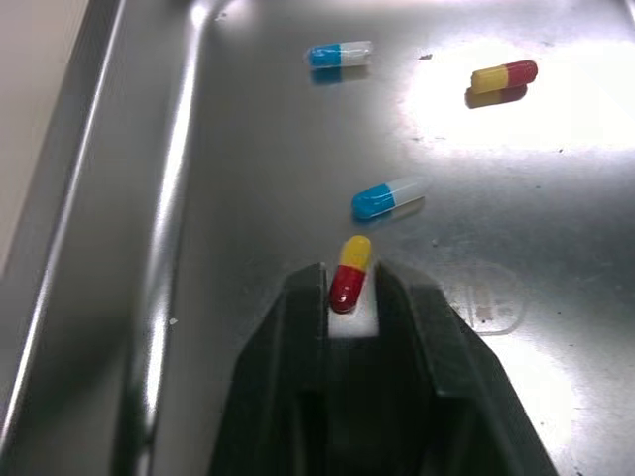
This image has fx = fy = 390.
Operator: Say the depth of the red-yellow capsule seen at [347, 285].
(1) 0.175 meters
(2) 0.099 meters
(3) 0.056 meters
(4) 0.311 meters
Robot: 2
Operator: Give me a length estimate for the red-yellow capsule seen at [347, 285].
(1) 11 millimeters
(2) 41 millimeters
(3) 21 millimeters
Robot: 3
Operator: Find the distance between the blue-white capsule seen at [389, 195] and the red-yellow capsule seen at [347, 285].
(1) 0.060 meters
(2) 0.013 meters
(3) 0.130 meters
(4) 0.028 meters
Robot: 4
